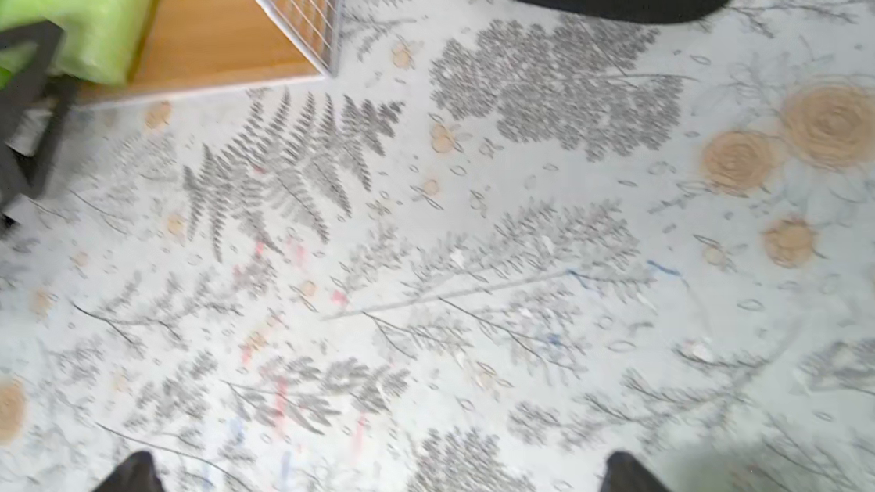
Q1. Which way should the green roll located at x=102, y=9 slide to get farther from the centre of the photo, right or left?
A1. left

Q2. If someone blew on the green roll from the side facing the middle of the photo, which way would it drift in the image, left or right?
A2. left

